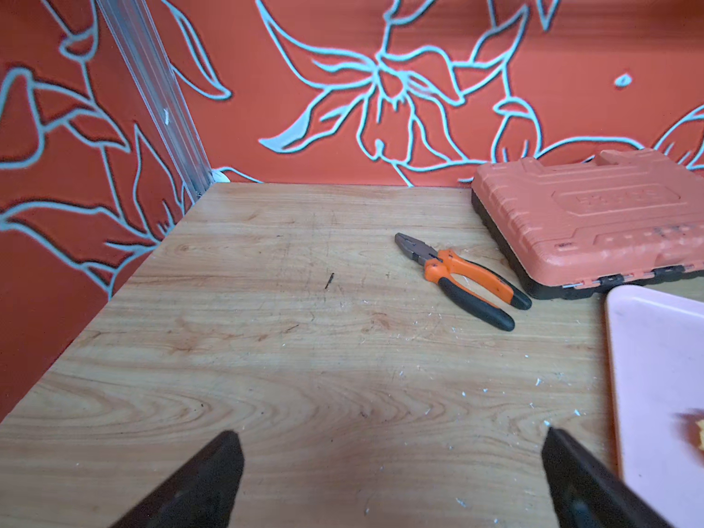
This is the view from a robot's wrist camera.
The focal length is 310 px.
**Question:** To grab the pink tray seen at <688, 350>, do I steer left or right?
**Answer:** Right.

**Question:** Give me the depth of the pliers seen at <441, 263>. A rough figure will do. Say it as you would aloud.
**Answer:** Thirteen inches.

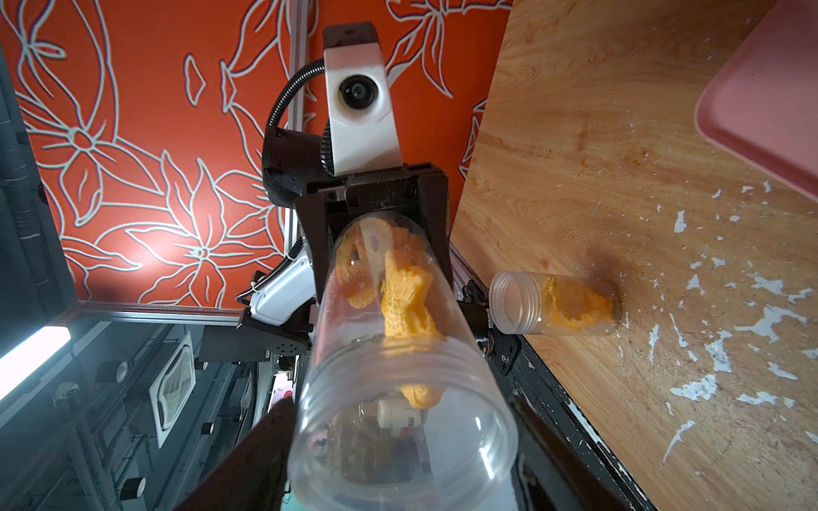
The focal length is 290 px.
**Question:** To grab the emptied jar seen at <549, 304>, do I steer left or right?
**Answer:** Right.

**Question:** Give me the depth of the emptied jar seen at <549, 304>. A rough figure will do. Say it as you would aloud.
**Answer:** Twelve inches.

